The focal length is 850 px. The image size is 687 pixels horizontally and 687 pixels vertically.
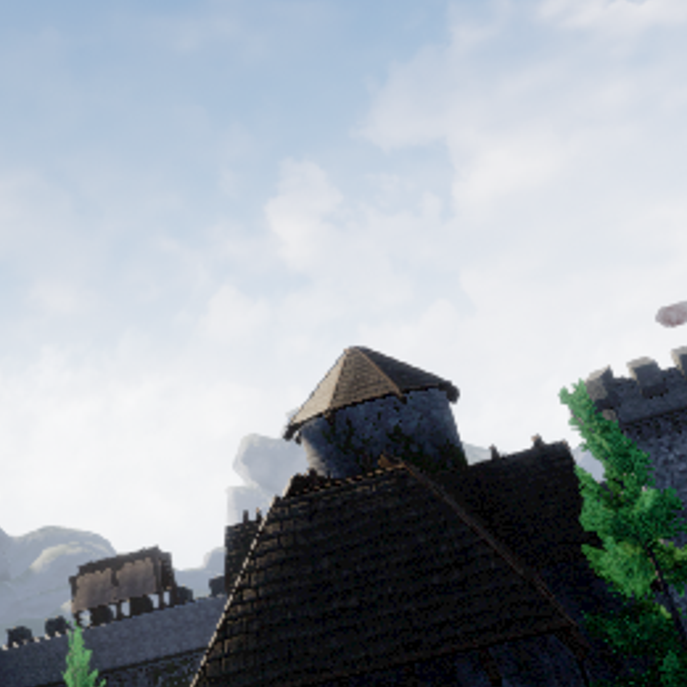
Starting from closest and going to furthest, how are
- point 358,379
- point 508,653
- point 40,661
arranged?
point 508,653, point 358,379, point 40,661

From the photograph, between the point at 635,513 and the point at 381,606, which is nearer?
the point at 381,606

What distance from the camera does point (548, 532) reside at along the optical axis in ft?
94.2

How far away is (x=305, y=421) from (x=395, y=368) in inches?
147

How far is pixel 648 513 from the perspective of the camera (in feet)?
62.8

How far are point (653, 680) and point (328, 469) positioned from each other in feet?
44.3

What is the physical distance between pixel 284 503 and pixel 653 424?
1524 inches

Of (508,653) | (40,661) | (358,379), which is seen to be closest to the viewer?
(508,653)

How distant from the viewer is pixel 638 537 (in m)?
19.6

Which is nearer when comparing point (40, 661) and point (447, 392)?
point (447, 392)

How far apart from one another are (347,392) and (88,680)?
30683mm

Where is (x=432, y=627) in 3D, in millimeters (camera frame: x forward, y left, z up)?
(16942, -1400, -4801)

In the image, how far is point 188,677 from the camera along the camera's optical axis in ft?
190

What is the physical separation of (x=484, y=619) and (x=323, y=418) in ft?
47.4

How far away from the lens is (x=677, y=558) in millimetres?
20538

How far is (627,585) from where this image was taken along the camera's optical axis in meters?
19.2

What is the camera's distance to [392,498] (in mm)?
18803

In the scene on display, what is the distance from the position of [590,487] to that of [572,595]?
912 cm

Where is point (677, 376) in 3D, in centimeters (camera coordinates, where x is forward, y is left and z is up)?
(5325, -1878, -112)

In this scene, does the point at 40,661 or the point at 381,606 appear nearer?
the point at 381,606

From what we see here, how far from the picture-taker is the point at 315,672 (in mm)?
16933

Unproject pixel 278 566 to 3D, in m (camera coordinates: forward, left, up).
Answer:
(18.42, 1.47, -4.26)

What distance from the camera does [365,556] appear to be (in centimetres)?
1811
